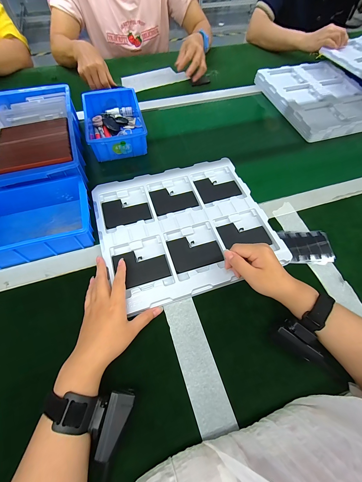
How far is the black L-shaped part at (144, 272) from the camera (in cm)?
37.9
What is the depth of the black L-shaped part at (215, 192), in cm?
46.8
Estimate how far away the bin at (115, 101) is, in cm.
54.3
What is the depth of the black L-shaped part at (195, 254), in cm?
39.5
